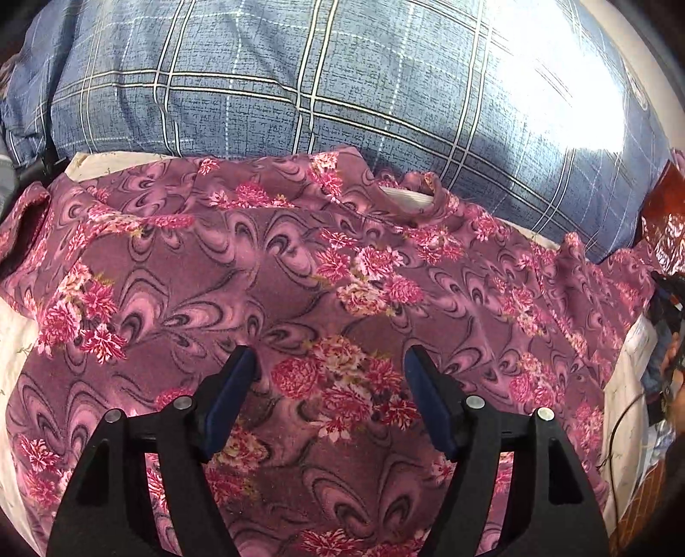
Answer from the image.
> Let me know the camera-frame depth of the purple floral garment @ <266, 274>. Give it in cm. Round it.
around 12 centimetres
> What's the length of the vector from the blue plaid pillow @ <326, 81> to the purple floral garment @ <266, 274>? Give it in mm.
around 172 millimetres
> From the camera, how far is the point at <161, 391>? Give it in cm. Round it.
around 8 centimetres
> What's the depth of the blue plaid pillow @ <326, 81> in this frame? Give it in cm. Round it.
around 17 centimetres
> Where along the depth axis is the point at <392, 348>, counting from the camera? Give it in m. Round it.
around 0.13 metres
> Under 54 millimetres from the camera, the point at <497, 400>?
nope
